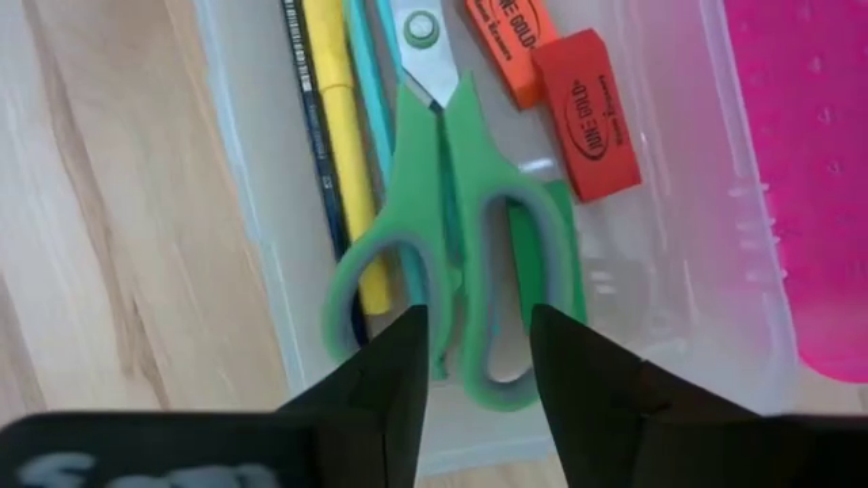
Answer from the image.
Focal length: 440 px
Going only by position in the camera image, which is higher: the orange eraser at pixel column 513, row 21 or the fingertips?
The orange eraser at pixel column 513, row 21.
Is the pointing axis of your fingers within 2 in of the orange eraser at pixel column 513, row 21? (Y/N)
N.
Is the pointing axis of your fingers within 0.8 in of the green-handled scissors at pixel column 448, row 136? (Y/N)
N.
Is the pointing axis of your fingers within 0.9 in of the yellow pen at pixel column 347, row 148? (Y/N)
N.
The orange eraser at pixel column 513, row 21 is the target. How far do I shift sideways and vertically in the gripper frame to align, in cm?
Right 1.4 cm, up 7.4 cm.
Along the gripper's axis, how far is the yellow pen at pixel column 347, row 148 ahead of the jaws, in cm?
5.2 cm.
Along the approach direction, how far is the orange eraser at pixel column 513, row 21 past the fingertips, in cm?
6.0 cm.
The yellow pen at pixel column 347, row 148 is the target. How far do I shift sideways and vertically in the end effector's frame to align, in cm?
Left 4.0 cm, up 3.4 cm.
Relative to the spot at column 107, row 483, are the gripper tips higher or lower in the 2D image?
Higher.
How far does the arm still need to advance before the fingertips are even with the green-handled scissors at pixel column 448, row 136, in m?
0.046 m.
